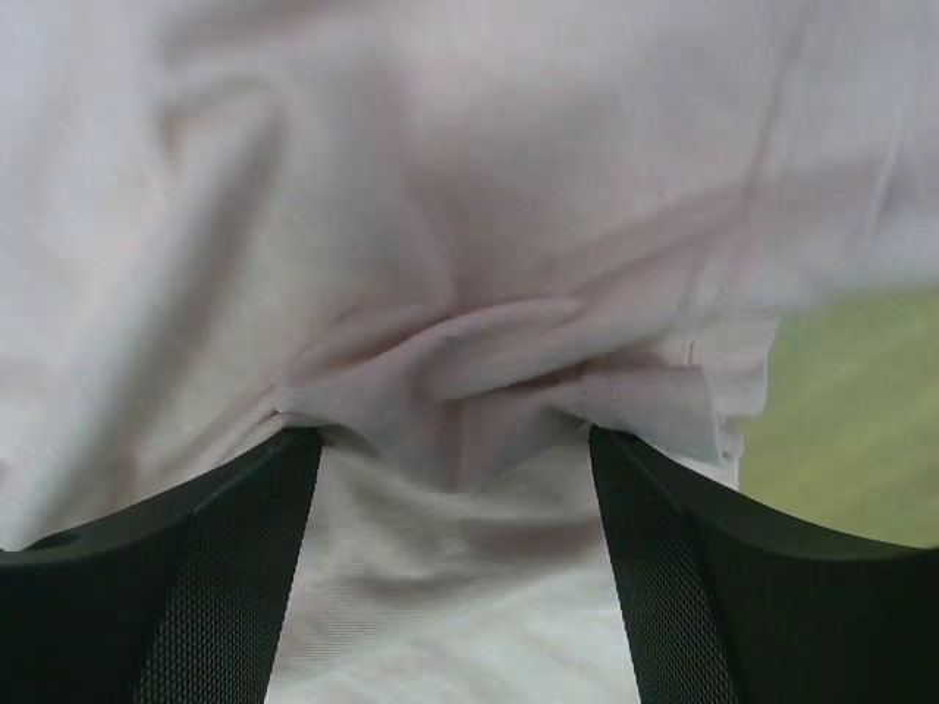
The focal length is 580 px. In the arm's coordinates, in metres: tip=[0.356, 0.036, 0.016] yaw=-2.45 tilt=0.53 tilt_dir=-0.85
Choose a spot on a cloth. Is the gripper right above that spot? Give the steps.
Cloth: at (445, 233)
Spot straight below the gripper: (450, 431)
Offset right in the picture ≈ 0.000 m
Offset up in the picture ≈ 0.050 m
Picture right, in the arm's axes = (cos(yaw), sin(yaw)) = (cos(-2.45), sin(-2.45)) = (-0.770, -0.638)
Picture up, in the arm's axes = (-sin(yaw), cos(yaw)) = (0.638, -0.770)
Move = offset right × picture right + offset up × picture up = 0.000 × (-0.770, -0.638) + 0.050 × (0.638, -0.770) = (0.032, -0.039) m
Target = tip + move = (0.356, 0.036) + (0.032, -0.039) = (0.388, -0.003) m
Distance to move = √(0.032² + (-0.039)²) = 0.050 m
Lined up (within 0.02 m)? 0.050 ≥ 0.02, so no
